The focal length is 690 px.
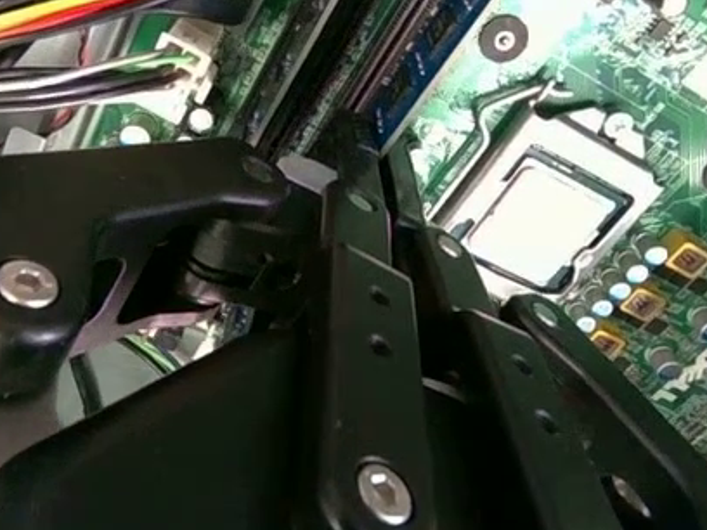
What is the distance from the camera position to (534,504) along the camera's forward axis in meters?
0.078

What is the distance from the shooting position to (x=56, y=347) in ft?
0.235

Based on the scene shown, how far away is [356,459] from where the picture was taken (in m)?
0.070

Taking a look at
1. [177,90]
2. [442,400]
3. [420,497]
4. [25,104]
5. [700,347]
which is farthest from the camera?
[700,347]

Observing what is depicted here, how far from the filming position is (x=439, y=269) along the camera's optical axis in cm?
12.3

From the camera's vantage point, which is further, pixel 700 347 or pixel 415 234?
pixel 700 347

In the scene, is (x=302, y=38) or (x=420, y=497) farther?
(x=302, y=38)

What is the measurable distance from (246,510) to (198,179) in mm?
55

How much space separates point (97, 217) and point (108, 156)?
0.048 ft

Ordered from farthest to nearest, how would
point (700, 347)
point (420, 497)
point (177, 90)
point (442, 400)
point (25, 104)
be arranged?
1. point (700, 347)
2. point (177, 90)
3. point (25, 104)
4. point (442, 400)
5. point (420, 497)

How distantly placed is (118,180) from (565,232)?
0.137 m

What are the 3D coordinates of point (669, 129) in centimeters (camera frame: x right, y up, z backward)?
(8.3, 3.6, -18.3)

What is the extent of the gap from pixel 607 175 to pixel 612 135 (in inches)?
0.44

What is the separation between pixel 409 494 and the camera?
0.071m

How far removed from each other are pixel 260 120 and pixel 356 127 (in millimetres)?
23

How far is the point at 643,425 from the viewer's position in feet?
0.364

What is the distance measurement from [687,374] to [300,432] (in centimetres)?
19.9

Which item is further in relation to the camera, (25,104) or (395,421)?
(25,104)

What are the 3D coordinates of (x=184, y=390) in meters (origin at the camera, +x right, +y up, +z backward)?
(-0.019, -0.014, -0.077)

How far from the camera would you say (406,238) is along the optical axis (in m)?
0.134

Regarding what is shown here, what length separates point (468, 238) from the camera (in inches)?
7.70

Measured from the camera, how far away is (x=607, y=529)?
7.9cm

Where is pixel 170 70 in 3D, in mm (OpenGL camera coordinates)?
(-40, 42, -144)
